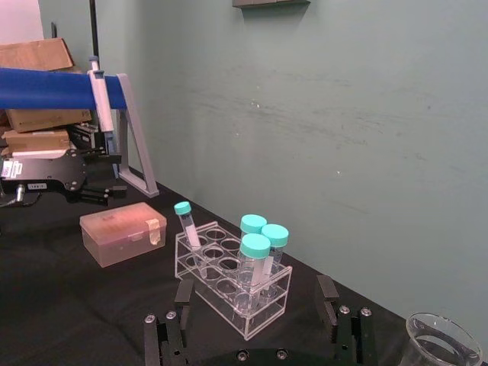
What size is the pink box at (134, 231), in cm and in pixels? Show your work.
Actual span ≈ 13.3 cm
Edge pixels: (84, 243), (165, 224)
Apparent span = √((165 − 84)² + (243 − 224)²) = 83 px
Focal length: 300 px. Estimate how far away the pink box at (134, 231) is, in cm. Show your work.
Depth = focal length × actual span / apparent span = 300 × 13.3 / 83 = 48.1 cm
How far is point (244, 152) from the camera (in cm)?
107.2
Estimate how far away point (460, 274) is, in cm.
68.2
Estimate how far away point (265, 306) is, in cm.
37.0
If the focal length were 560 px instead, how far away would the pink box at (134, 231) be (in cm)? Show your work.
Depth = focal length × actual span / apparent span = 560 × 13.3 / 83 = 89.7 cm
